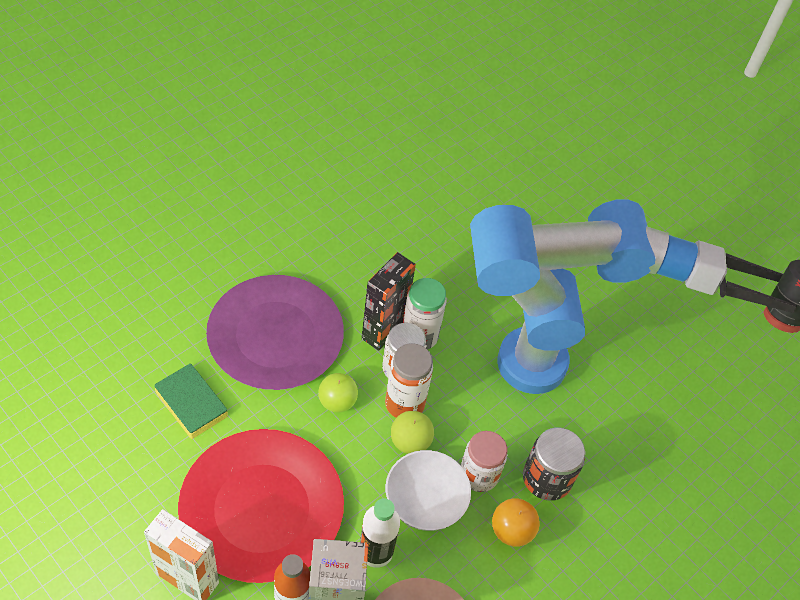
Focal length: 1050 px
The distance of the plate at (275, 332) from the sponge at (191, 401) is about 0.21 m.
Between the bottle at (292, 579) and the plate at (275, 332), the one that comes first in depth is the bottle.
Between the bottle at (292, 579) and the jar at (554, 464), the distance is 0.46 m.
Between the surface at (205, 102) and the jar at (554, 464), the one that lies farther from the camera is the surface at (205, 102).
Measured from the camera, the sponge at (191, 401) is 1.78 m away.
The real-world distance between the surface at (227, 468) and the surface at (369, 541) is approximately 0.29 m.
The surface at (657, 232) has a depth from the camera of 1.76 m.
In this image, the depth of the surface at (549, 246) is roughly 1.62 m.
